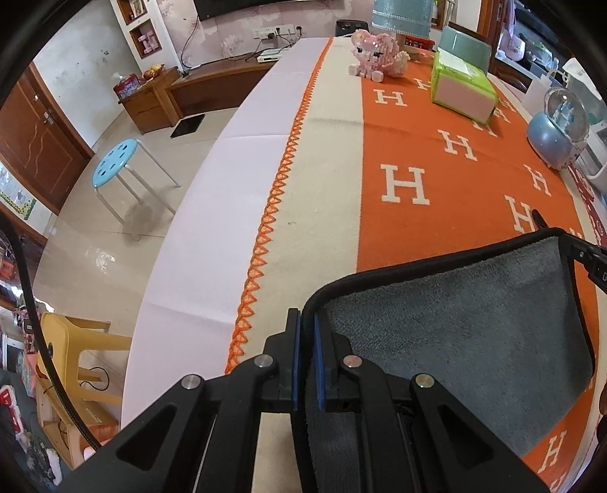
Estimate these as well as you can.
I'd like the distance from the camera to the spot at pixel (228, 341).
Somewhere near 5.8 inches.
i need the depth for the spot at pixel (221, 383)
2.7 inches or so.
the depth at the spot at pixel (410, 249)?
The camera is 6.4 inches from the spot at pixel (410, 249).
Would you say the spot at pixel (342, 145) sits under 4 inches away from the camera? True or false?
False
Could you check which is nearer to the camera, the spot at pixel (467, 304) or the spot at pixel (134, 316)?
That would be the spot at pixel (467, 304).
